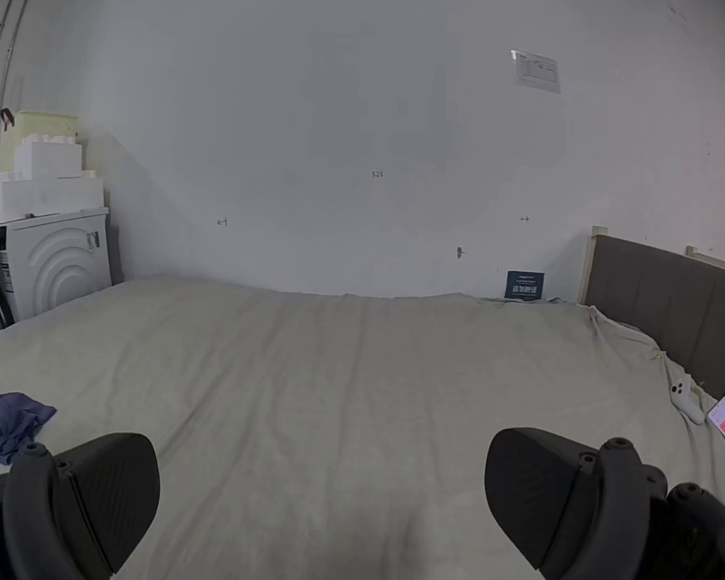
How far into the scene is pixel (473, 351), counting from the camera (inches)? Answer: About 29.8 inches
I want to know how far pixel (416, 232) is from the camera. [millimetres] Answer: About 1211 millimetres
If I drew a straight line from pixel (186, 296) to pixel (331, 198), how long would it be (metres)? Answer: About 0.659 metres
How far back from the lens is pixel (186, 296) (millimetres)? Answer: About 1015 millimetres
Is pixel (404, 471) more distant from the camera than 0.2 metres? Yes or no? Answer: Yes
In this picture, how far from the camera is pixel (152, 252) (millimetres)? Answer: About 1282 millimetres
